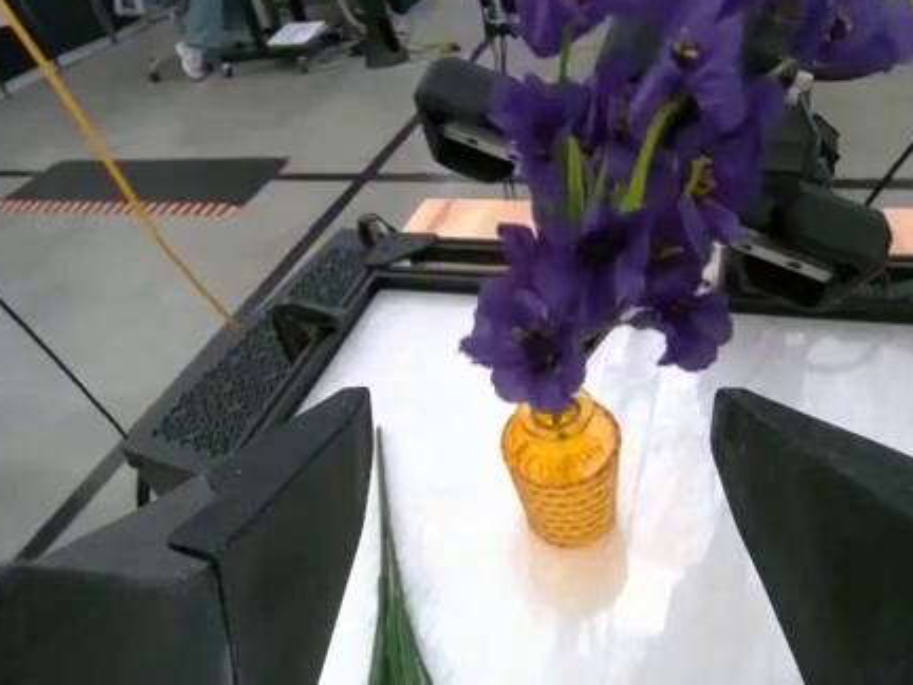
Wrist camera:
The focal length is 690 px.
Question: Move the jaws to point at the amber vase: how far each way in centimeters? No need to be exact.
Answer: The offset is 3 centimetres to the right and 15 centimetres down.

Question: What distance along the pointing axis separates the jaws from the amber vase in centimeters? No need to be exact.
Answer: 25 centimetres forward.

